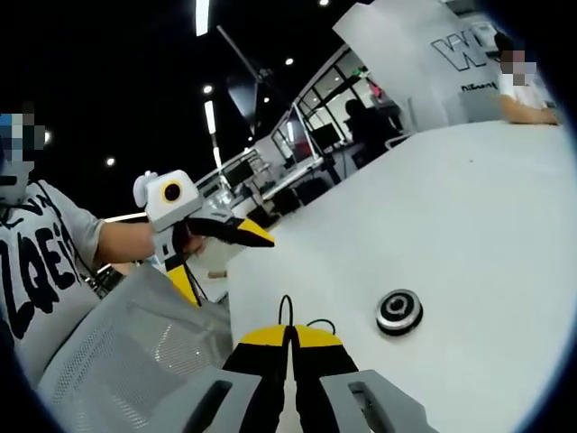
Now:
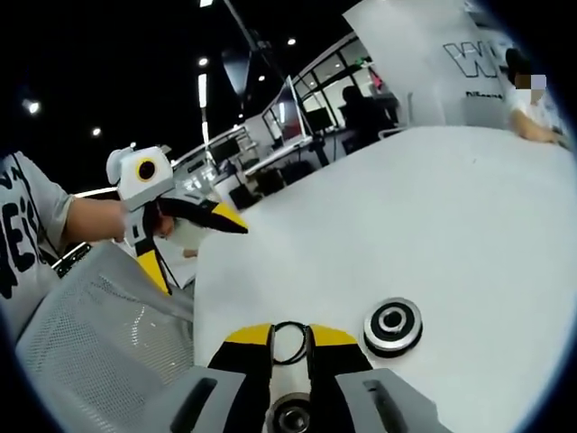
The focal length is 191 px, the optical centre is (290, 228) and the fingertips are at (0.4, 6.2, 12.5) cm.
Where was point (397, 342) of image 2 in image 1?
[401, 321]
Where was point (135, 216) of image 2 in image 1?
[164, 235]
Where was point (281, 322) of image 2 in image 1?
[313, 320]
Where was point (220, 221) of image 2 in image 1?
[247, 236]
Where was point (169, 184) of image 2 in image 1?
[196, 204]
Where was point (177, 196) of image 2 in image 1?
[204, 215]
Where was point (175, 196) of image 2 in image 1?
[202, 215]
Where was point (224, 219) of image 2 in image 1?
[251, 234]
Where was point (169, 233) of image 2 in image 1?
[198, 251]
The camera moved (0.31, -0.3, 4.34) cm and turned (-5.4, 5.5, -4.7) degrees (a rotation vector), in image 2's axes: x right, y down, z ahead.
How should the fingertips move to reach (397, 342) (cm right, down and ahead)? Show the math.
Match in image 1: (401, 321)
Lens distortion: too large to triangulate
Depth by eye: about 9.1 cm
Right of the camera: about 6.7 cm
Down from the camera: about 7.2 cm
From the fingertips = (right, down, depth) - fingertips = (6.7, 7.2, 9.1) - (0.4, 6.2, 12.5) = (6.3, 1.0, -3.4) cm
Between the fingers? no
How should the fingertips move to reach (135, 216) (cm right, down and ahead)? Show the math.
Match in image 1: (164, 235)
Lens distortion: too large to triangulate
Depth by eye: about 17.1 cm
Right of the camera: about -18.4 cm
Down from the camera: about -1.5 cm
From the fingertips = (right, down, depth) - fingertips = (-18.4, -1.5, 17.1) - (0.4, 6.2, 12.5) = (-18.8, -7.7, 4.6) cm
Between the fingers? no
